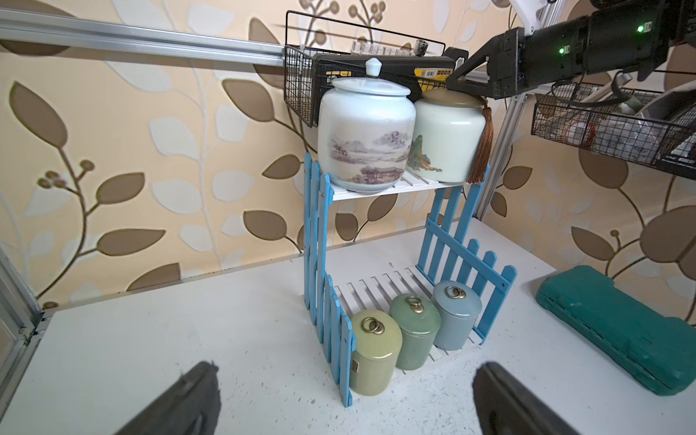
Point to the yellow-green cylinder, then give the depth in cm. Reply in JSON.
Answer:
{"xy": [375, 359], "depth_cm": 34.8}

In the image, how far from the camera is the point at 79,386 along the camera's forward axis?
378 mm

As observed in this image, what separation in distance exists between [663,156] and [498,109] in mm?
405

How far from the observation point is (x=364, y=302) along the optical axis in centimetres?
54.7

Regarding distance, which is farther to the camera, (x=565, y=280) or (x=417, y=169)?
(x=565, y=280)

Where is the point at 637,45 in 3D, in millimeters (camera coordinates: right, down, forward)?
(282, -157, 263)

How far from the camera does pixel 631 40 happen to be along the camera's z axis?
26.3 centimetres

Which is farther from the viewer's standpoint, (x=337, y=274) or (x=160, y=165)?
(x=337, y=274)

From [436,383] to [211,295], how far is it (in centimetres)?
44.7

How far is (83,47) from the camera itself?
382 millimetres

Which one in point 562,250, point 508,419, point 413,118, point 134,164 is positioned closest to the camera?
point 508,419

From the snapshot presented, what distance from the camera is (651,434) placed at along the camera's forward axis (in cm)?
39.8

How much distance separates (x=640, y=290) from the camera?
64.5cm

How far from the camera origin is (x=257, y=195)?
0.591 metres

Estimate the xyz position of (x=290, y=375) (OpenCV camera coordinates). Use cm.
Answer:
(-9.1, 23.4, 41.9)

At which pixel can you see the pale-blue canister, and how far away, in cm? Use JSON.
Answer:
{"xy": [365, 143], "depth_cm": 30.6}

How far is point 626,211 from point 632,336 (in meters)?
0.319

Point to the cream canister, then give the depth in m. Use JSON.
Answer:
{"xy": [444, 137], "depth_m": 0.384}

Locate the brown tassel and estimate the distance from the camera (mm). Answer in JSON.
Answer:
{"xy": [481, 151], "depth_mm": 395}

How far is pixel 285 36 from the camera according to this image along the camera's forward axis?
19.05 inches

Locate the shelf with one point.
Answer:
(315,233)

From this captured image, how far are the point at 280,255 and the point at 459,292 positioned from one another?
432mm
